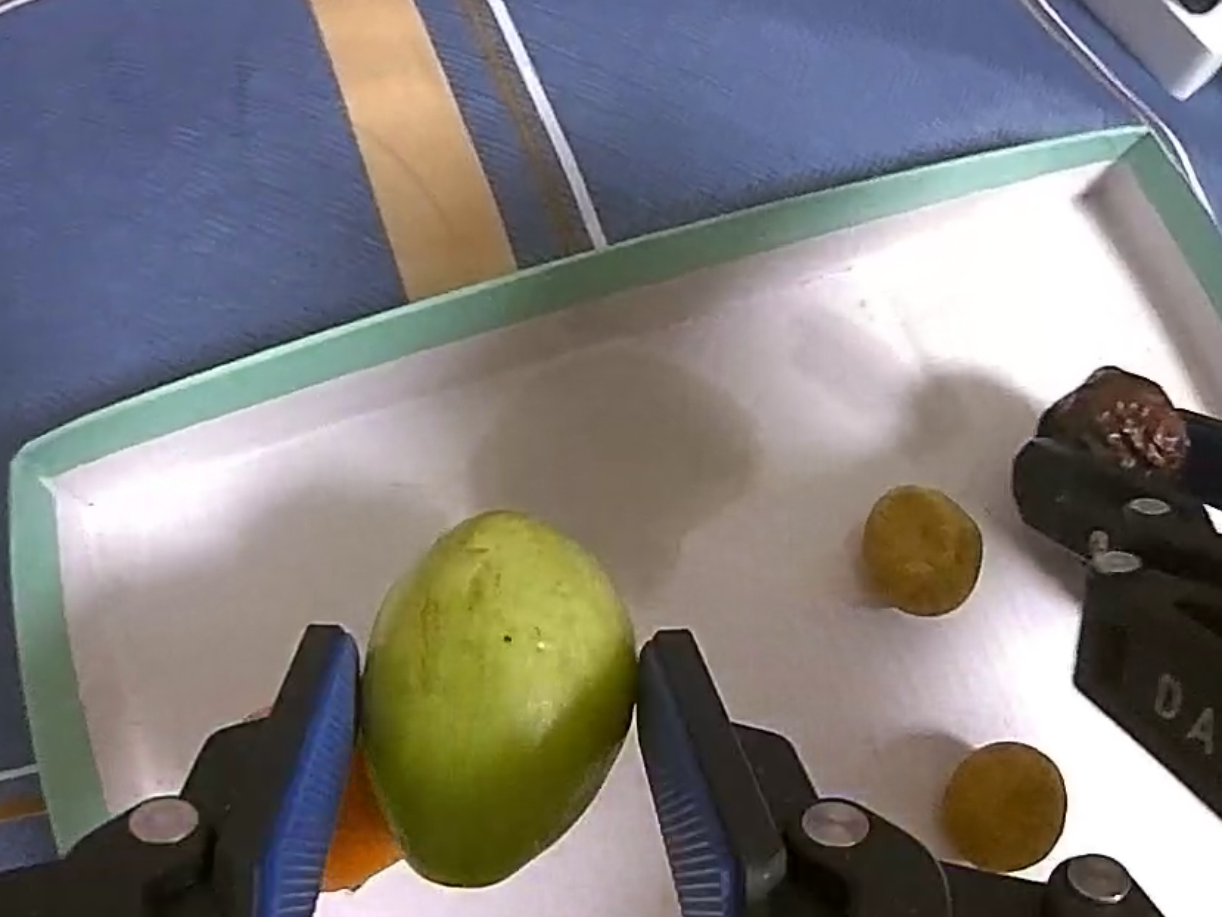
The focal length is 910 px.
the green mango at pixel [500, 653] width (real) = 0.041 metres
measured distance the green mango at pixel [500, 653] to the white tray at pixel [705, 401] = 0.098 metres
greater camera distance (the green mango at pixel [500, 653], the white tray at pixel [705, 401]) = the white tray
